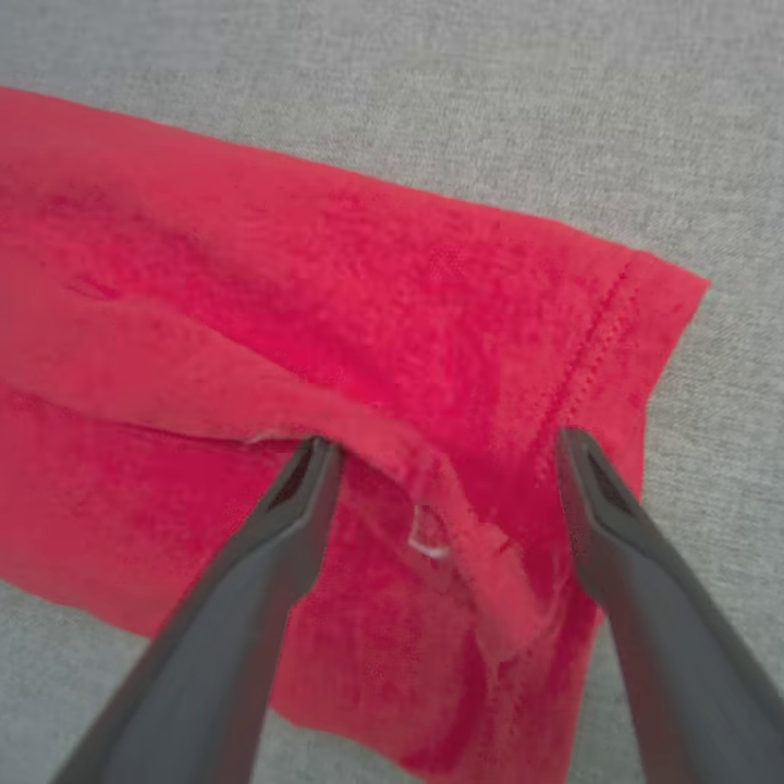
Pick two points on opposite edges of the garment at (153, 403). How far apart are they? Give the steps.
True span ~ 13.5 cm
Edge pixels: (94, 612), (228, 144)
Apparent span = sqrt((228 - 94)**2 + (612 - 144)**2) = 487 px
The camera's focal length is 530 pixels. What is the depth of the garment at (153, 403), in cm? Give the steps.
Depth = focal length * true span / apparent span = 530 * 13.5 / 487 = 14.7 cm
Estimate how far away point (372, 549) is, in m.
0.127
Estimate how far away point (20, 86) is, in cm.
18.5
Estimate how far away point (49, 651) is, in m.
0.148
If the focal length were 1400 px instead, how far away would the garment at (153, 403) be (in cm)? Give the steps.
Depth = focal length * true span / apparent span = 1400 * 13.5 / 487 = 38.8 cm
